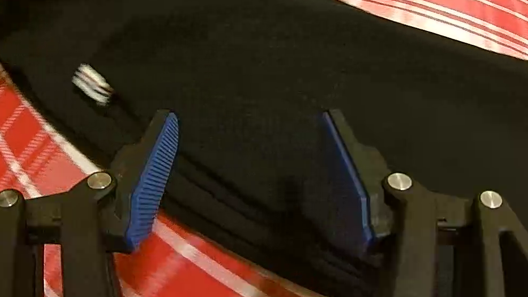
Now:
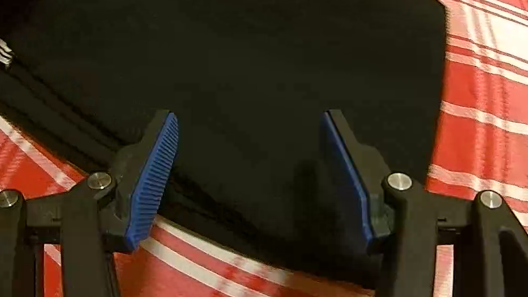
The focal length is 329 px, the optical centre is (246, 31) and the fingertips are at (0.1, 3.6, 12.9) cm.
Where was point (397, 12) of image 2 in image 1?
[516, 79]
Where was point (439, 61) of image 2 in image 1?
out of view
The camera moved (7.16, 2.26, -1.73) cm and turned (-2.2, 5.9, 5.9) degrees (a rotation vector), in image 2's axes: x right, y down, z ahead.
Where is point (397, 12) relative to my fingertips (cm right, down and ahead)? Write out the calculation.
Same point in image 1: (516, 79)
Lens distortion: too large to triangulate
Estimated depth: about 19.2 cm
Right of the camera: about 9.6 cm
Down from the camera: about -1.3 cm
Offset = (right, down, depth) - fingertips = (9.6, -1.3, 19.2) - (0.1, 3.6, 12.9) = (9.5, -4.9, 6.3) cm
If I closed now, would that point be between the fingertips? no
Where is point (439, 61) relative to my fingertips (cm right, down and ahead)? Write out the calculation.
Same point in image 1: out of view, so can't triangulate
Estimated depth: about 16.9 cm
Right of the camera: about 11.4 cm
Down from the camera: about 1.8 cm
Offset = (right, down, depth) - fingertips = (11.4, 1.8, 16.9) - (0.1, 3.6, 12.9) = (11.3, -1.8, 4.0) cm
If I closed now, would that point be between the fingertips? no
